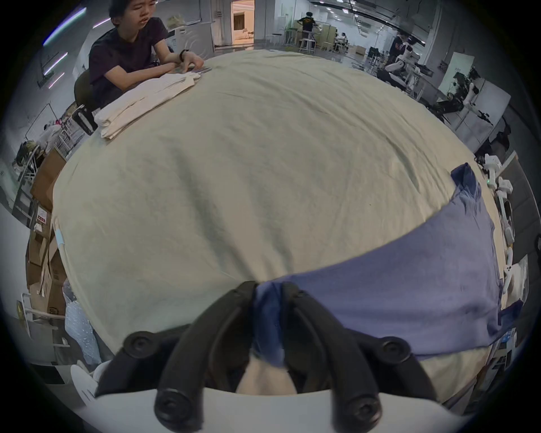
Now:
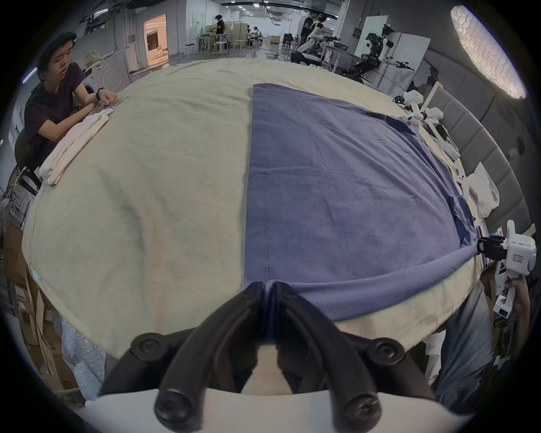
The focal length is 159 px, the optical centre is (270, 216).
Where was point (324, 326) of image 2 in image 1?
on the gripper
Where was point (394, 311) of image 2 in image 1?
out of view
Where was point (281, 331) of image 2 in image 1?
on the gripper
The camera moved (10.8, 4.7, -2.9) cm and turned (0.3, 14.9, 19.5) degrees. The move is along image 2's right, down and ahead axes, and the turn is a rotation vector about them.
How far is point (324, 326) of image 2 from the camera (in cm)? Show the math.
Same point in image 1: it moves with the camera, so can't triangulate
Depth ~ 5.9 cm
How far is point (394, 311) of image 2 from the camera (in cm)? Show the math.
Same point in image 1: out of view, so can't triangulate
Depth ~ 12.8 cm
